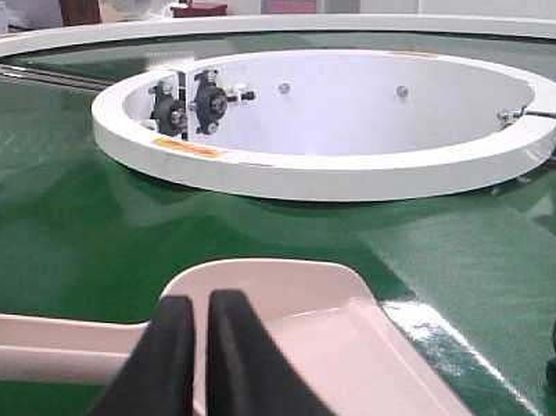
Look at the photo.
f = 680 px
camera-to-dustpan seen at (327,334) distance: 0.44 meters
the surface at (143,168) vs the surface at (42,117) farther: The surface at (42,117)
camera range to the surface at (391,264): 0.54 meters
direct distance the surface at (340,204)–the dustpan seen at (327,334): 0.22 meters
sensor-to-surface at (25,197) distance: 0.64 meters
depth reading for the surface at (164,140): 0.70 meters
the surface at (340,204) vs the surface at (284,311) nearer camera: The surface at (284,311)
